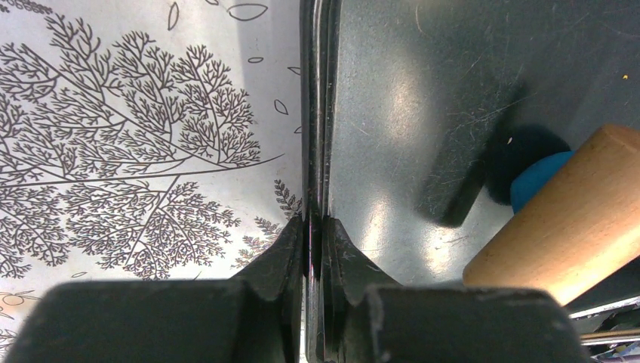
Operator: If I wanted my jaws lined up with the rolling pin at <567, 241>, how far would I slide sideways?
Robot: The side offset from the fingertips to the rolling pin at <567, 241> works out to 4.1 inches right.
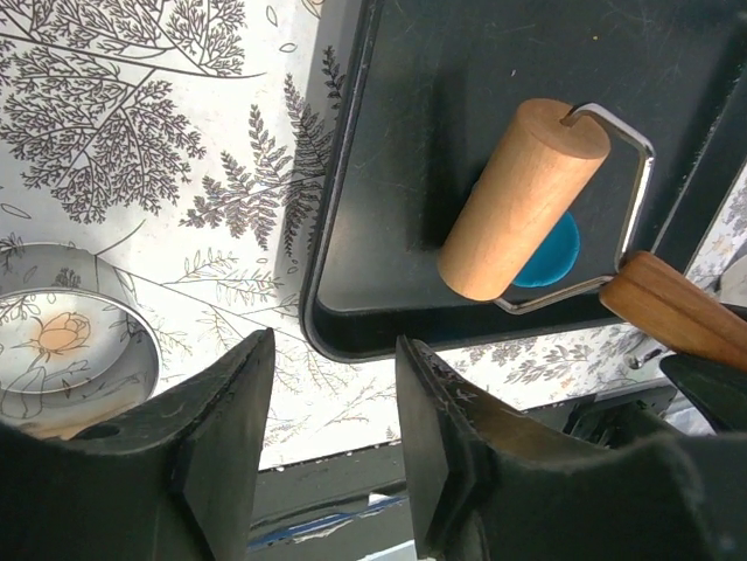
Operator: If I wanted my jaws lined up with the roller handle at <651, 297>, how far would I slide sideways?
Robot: The side offset from the fingertips to the roller handle at <651, 297> works out to 5.0 inches right.
